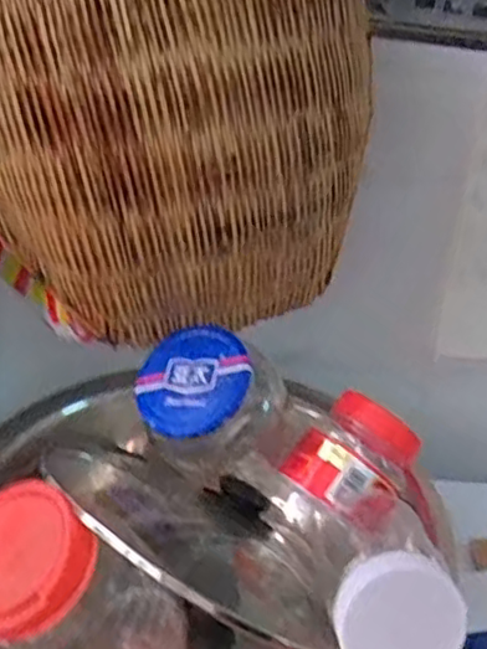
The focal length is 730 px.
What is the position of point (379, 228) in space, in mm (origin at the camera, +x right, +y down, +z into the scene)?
(126, -89, 663)

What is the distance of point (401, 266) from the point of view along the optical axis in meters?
0.679

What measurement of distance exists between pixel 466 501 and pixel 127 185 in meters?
0.489

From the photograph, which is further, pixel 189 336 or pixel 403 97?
pixel 403 97

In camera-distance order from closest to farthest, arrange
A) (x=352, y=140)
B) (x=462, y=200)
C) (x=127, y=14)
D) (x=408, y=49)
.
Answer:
1. (x=127, y=14)
2. (x=352, y=140)
3. (x=408, y=49)
4. (x=462, y=200)

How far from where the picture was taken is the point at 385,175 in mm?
629

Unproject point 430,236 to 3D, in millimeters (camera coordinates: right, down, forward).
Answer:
(173, -82, 658)

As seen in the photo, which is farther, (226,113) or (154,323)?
(154,323)

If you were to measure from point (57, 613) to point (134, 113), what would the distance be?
0.282 m

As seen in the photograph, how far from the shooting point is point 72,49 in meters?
0.421

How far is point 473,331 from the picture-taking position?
2.301ft

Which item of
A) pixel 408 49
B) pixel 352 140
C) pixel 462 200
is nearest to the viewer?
pixel 352 140

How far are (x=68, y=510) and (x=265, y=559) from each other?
5.55 inches

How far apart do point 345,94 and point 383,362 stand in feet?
1.051

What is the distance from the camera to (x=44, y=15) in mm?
417

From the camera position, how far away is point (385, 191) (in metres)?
0.640

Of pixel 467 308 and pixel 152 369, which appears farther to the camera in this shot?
pixel 467 308

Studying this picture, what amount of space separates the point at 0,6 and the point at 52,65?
0.144ft

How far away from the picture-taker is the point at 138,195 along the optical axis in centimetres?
45.9

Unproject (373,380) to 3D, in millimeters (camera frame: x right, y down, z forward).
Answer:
(132, 56, 736)

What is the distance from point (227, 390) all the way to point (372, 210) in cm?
24.8

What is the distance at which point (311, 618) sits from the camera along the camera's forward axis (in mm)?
475

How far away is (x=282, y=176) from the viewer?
47.7 cm
